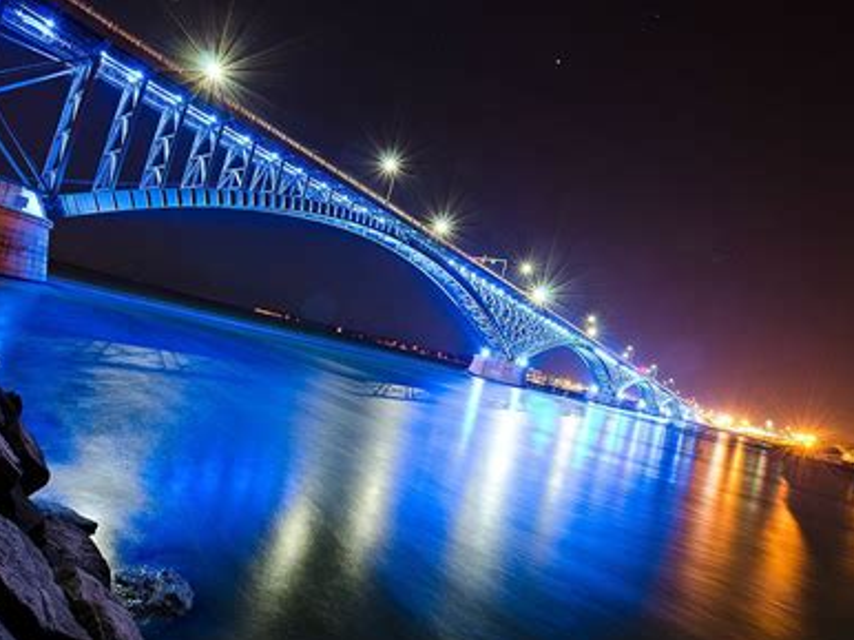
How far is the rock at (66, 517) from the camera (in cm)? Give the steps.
Edge pixels: (32, 500), (97, 529)
Actual size ≈ 39.8 cm
Size in the image = √((97 − 32)² + (529 − 500)²) = 71 px
Focal length ≈ 580 px
Distance from the camera = focal length × actual size ÷ size in the image = 580 × 39.8 ÷ 71 = 325.1 cm
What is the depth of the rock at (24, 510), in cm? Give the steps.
Edge pixels: (17, 484), (38, 543)
Actual size ≈ 27.0 cm
Size in the image = √((38 − 17)² + (543 − 484)²) = 63 px
Distance from the camera = focal length × actual size ÷ size in the image = 580 × 27.0 ÷ 63 = 248.6 cm
